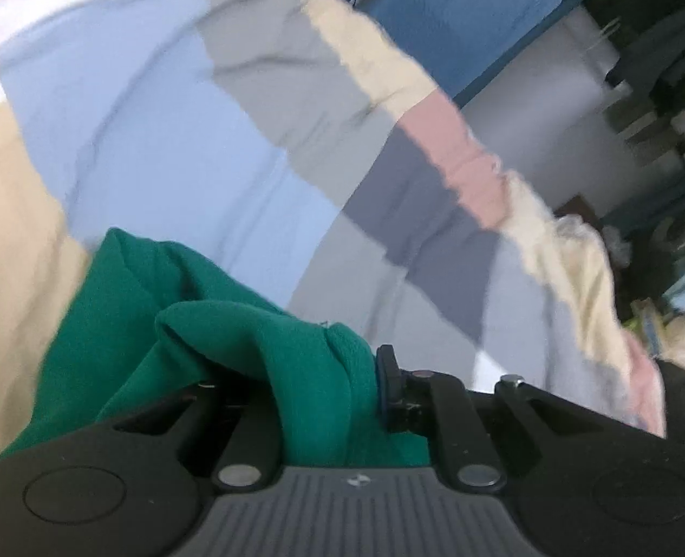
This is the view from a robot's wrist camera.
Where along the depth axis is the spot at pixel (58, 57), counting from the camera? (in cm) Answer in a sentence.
The distance from the camera to the spot at pixel (58, 57) comes out to 17.3 centimeters.
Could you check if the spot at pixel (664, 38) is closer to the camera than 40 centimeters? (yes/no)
No
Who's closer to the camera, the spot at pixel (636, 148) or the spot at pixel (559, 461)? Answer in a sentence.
Of the spot at pixel (636, 148) and the spot at pixel (559, 461), nearest the camera position is the spot at pixel (559, 461).
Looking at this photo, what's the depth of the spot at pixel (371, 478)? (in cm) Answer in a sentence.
The spot at pixel (371, 478) is at a depth of 6.4 centimeters.
